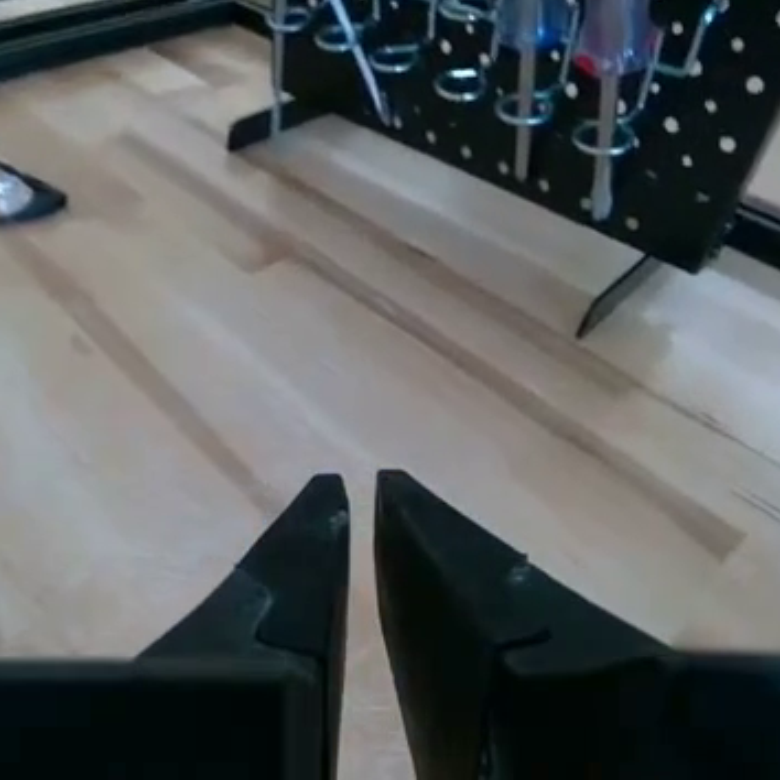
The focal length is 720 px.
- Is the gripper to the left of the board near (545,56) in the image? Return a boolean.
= True
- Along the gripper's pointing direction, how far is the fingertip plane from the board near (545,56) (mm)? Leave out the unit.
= 257
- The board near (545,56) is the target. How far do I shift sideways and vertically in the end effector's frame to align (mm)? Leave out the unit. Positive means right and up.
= (100, 80)
